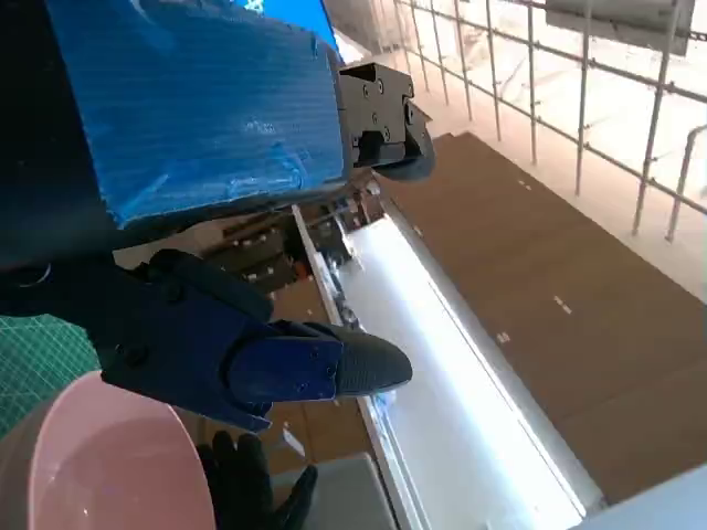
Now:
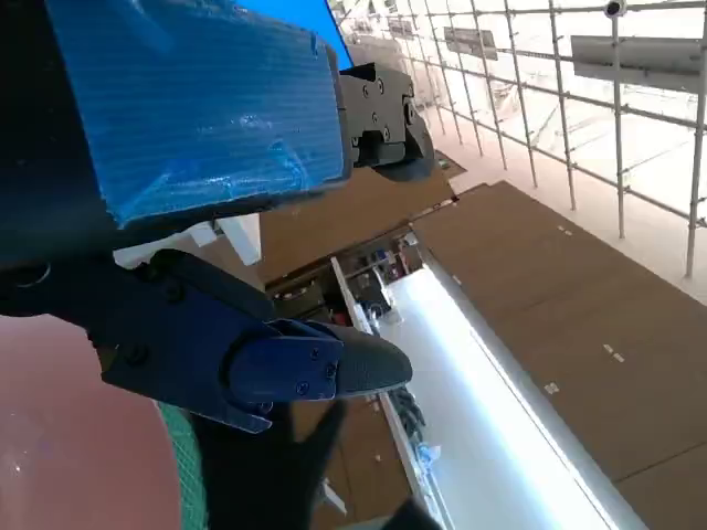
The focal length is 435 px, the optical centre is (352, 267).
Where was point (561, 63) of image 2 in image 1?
[534, 10]
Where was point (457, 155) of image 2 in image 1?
[423, 102]
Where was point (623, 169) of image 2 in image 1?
[584, 125]
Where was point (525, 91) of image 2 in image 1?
[495, 38]
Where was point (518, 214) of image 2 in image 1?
[481, 167]
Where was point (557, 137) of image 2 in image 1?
[523, 89]
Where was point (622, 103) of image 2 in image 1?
[589, 56]
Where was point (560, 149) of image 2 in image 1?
[526, 102]
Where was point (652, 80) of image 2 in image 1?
[620, 34]
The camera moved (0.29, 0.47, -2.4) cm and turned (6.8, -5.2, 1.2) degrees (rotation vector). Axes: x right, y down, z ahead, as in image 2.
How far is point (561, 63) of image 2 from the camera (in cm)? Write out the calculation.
Same point in image 1: (534, 10)
Lens distortion: small
With the camera's turn undone = (534, 10) rotated by (-6.8, 5.2, -1.2) degrees = (564, 63)
Shift in x = 564 - 561 = 3 px, too small to triangulate
Estimated depth ~ 305.7 cm
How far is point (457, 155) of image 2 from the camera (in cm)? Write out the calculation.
Same point in image 1: (423, 102)
Lens distortion: small
With the camera's turn undone = (423, 102) rotated by (-6.8, 5.2, -1.2) degrees = (458, 155)
Shift in x = 458 - 457 = 1 px, too small to triangulate
Estimated depth ~ 433.8 cm
